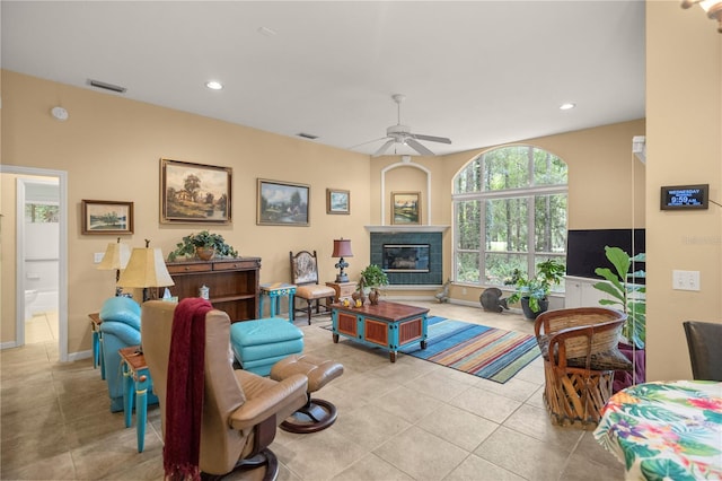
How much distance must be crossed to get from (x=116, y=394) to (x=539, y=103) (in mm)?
5429

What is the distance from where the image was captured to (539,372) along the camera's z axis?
11.7 ft

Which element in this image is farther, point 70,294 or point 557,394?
point 70,294

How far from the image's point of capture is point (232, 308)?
16.8 ft

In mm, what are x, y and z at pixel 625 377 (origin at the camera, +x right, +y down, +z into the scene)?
(2113, 1095, 2730)

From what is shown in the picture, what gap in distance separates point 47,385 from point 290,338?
228 centimetres

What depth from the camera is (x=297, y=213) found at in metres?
6.04

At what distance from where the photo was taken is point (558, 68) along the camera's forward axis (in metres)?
3.45

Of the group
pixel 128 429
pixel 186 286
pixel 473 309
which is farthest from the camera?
pixel 473 309

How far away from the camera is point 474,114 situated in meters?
4.79

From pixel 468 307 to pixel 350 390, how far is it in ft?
13.7

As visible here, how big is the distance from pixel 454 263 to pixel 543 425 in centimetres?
481

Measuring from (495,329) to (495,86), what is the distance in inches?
132

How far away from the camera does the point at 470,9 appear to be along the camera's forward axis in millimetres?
2541

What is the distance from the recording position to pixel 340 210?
6.77 m

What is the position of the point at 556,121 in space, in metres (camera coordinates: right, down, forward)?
(2.91, -1.77, 5.09)

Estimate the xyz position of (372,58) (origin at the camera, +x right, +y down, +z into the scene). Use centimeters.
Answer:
(11, -172, 323)

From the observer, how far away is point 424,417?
2686 millimetres

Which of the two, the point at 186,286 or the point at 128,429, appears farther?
the point at 186,286

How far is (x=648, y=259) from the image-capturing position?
2.15 metres

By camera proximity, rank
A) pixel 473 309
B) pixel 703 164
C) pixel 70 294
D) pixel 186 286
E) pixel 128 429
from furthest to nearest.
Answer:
1. pixel 473 309
2. pixel 186 286
3. pixel 70 294
4. pixel 128 429
5. pixel 703 164

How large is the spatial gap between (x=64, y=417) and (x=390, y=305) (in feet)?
10.9

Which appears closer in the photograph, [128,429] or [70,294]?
[128,429]
